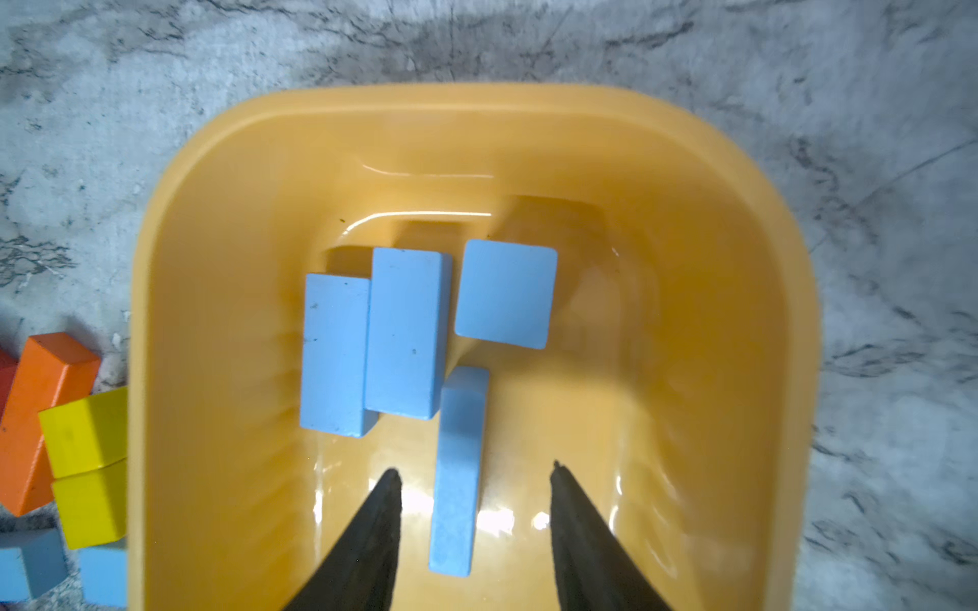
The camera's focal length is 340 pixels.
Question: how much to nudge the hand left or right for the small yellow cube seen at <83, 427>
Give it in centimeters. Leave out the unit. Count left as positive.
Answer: 17.5

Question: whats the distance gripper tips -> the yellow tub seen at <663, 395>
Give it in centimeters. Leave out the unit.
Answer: 7.0

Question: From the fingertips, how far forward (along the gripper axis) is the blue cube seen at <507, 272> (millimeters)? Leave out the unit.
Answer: 37

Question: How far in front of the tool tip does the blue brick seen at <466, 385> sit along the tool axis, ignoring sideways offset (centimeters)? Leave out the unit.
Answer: 3.1

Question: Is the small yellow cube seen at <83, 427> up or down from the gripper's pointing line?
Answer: down

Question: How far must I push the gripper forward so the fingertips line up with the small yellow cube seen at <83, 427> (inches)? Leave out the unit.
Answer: 1.8

